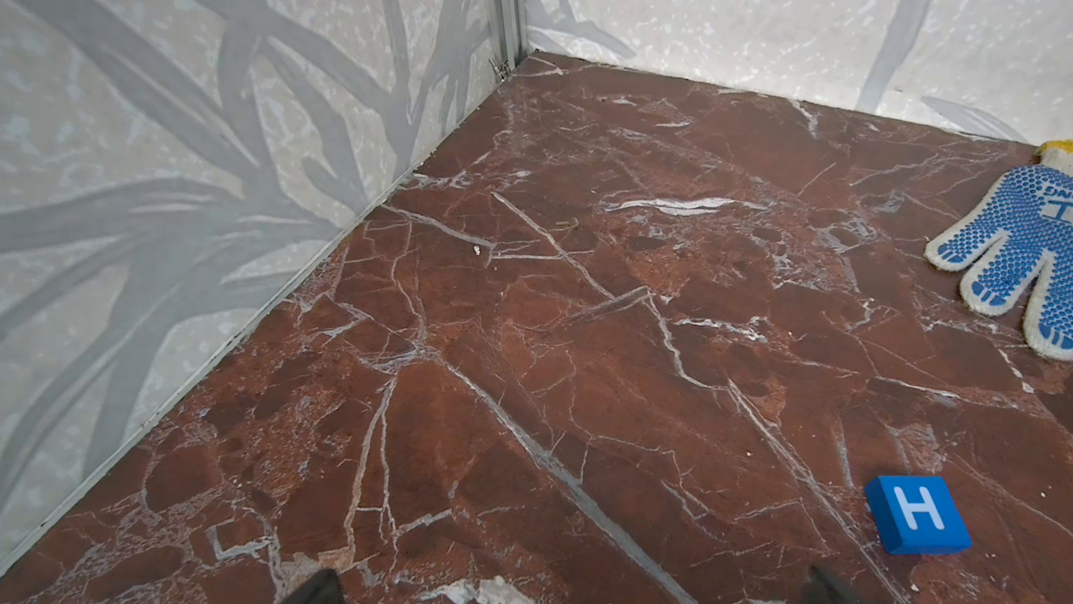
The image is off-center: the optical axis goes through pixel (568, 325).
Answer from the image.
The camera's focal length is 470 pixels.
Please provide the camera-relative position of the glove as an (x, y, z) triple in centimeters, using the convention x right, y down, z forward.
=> [35.4, -6.9, 33.0]
